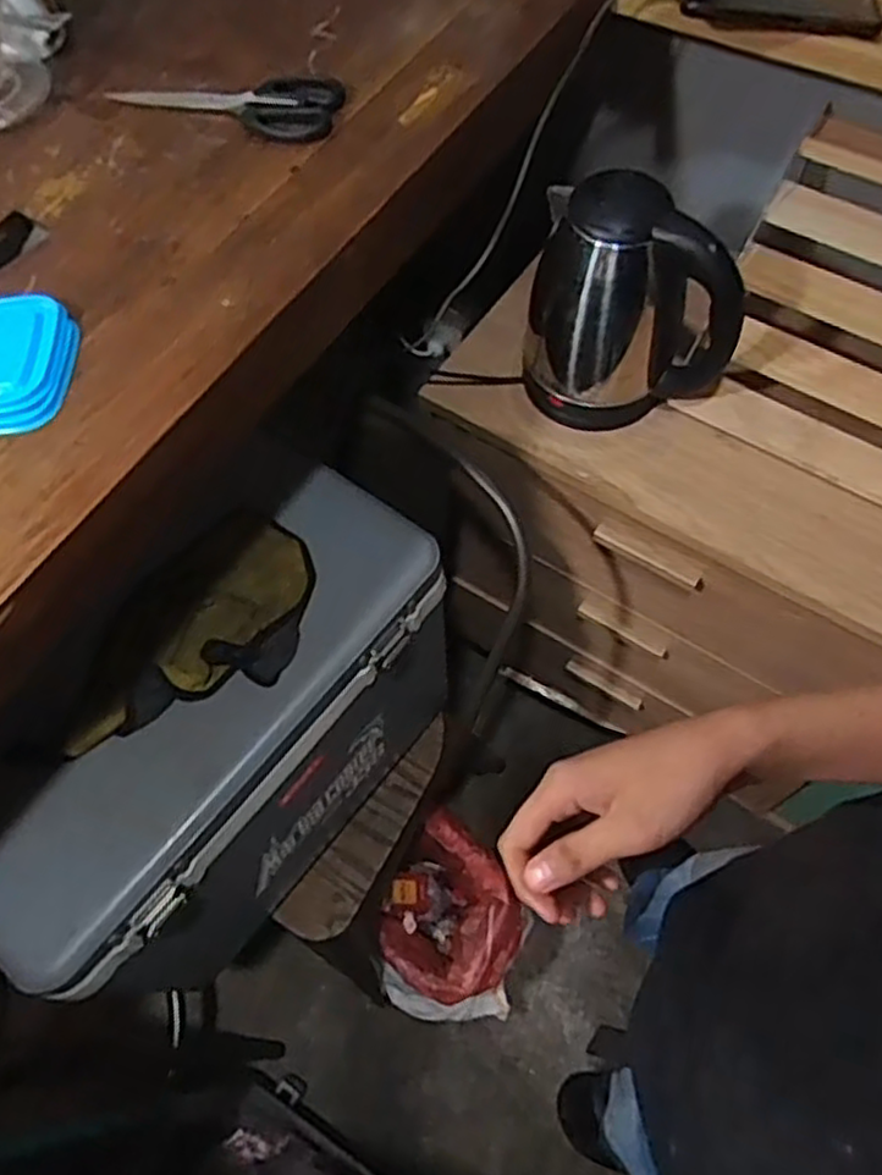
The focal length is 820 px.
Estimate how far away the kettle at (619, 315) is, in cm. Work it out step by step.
Edges: (619, 168), (619, 429)
Real size across the line of sight ~ 26.1 cm
Size in the image = 429 - 168 = 261 px
Depth = focal length * real size / size in the image = 820 * 26.1 / 261 = 82.0 cm
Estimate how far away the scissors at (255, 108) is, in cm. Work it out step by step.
Edges: (108, 100), (347, 100)
Real size across the line of sight ~ 19.2 cm
Size in the image = 347 - 108 = 239 px
Depth = focal length * real size / size in the image = 820 * 19.2 / 239 = 65.9 cm
